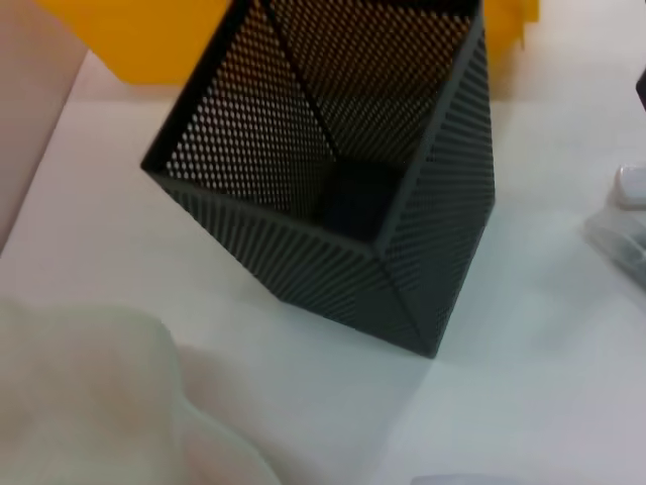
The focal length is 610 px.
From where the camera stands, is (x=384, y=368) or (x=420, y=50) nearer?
(x=420, y=50)

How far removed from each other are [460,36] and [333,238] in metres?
0.07

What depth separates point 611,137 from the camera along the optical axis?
24.9 cm

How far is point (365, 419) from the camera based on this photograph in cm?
23.2

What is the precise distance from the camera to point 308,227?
0.485ft

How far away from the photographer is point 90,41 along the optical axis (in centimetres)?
29.6

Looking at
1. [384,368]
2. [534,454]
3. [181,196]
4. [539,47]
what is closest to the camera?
[181,196]

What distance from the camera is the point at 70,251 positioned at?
0.999 feet

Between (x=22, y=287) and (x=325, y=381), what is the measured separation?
0.16 m

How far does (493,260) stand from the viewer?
0.795 ft

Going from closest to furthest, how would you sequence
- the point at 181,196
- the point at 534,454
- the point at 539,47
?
1. the point at 181,196
2. the point at 534,454
3. the point at 539,47

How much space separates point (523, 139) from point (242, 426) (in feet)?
0.54

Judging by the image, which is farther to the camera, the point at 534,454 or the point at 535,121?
the point at 535,121

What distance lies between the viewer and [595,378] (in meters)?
0.22

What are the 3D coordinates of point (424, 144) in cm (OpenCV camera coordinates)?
(2.6, -2.4, 14.7)

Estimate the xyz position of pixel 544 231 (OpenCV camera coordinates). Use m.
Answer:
(0.089, -0.005, 0.241)

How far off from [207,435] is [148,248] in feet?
0.40

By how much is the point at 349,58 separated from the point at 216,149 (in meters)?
0.05

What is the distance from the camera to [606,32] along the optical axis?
26.8 centimetres

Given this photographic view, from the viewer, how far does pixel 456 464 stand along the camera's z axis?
21.7 cm

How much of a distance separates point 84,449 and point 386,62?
0.19 metres

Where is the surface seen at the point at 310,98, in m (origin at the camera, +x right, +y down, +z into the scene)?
(-0.002, -0.056, 0.233)

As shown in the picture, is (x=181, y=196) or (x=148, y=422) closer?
(x=181, y=196)
